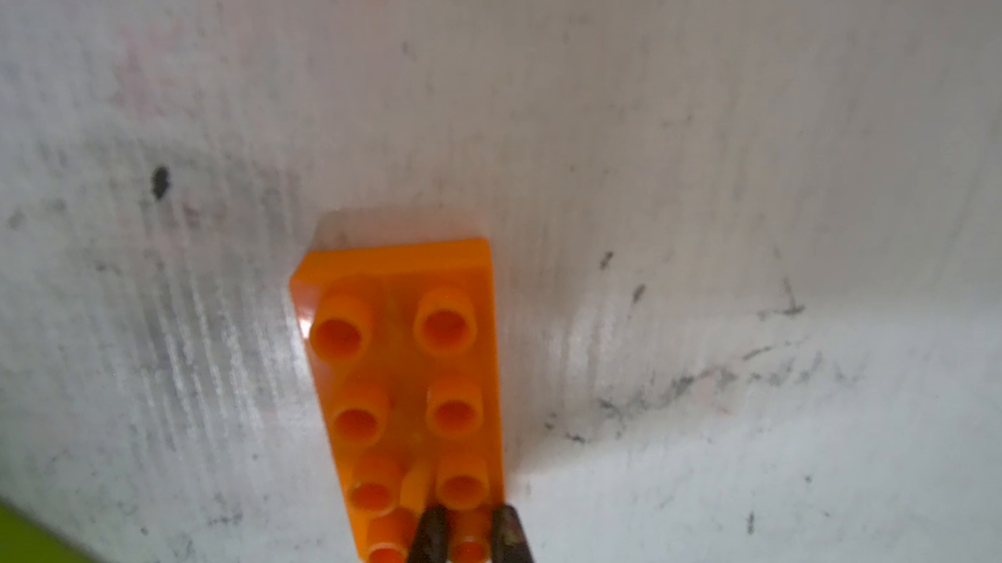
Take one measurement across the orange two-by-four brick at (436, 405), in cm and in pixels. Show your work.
True size ≈ 3.0 cm
Endpoints: (323, 415), (498, 401)
Apparent size = √((498 − 323)² + (415 − 401)²) = 176 px
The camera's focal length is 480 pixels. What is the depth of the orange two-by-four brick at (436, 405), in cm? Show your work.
Distance = focal length × true size ÷ apparent size = 480 × 3.0 ÷ 176 = 8.2 cm
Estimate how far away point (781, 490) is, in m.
0.12
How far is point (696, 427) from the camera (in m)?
0.11
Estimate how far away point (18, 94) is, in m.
0.07
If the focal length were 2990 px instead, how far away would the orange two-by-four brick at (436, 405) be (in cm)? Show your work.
Distance = focal length × true size ÷ apparent size = 2990 × 3.0 ÷ 176 = 51.0 cm
